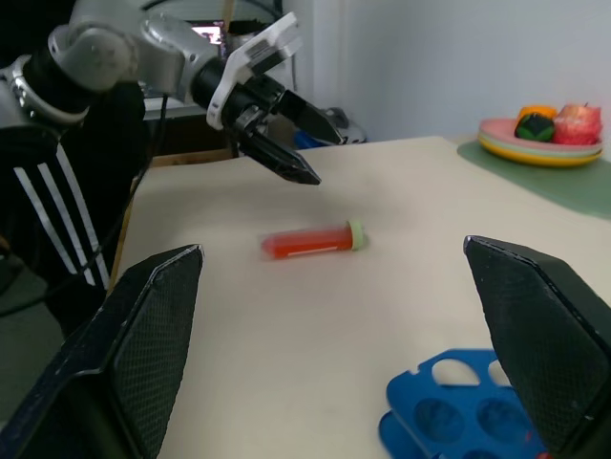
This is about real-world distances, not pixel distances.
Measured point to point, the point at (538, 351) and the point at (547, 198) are 580 millimetres apart.
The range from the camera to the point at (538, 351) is 71 millimetres.
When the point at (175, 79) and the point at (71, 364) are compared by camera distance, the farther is the point at (175, 79).
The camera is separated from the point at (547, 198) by 550 millimetres.
